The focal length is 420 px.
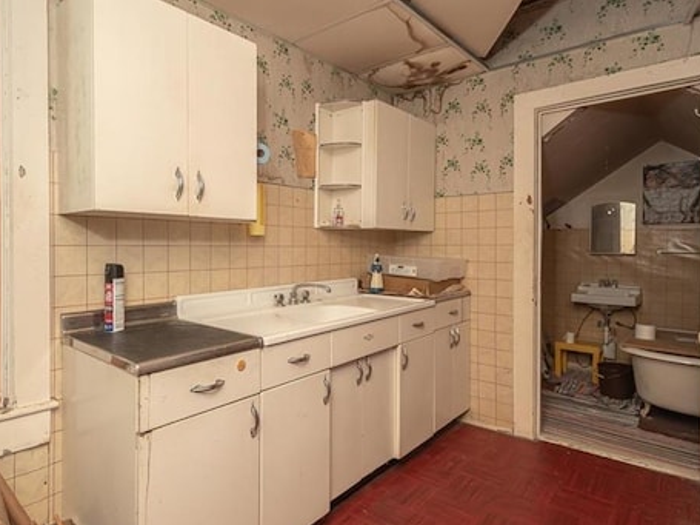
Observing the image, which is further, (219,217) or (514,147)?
(514,147)

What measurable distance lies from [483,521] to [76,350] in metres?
1.89

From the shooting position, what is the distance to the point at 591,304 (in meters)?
4.36

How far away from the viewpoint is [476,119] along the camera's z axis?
3.01 metres

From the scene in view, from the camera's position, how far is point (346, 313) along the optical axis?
2.39 m

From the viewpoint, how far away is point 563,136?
3.27 metres

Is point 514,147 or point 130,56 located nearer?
point 130,56

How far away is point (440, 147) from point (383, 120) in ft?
2.35

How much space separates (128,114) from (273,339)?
3.13 ft

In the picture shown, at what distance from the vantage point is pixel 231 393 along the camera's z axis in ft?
4.75

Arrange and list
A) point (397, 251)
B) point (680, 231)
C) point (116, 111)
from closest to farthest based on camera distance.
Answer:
1. point (116, 111)
2. point (397, 251)
3. point (680, 231)

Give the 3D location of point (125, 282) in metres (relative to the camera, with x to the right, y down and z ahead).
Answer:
(-0.94, 0.08, 1.69)

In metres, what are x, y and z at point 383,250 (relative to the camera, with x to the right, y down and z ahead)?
(0.25, -0.10, 3.30)

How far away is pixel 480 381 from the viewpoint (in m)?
3.06

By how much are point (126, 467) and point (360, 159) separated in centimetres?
201

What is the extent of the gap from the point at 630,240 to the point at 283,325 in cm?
390

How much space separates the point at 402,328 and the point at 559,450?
1.31 meters

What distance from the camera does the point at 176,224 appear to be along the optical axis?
6.18 feet

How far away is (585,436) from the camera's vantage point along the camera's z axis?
295 cm

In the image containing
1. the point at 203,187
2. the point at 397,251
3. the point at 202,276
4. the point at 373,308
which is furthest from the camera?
the point at 397,251

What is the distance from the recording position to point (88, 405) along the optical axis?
1.40m

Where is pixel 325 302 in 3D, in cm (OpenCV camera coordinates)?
(-16, 24, 260)

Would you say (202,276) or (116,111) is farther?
(202,276)
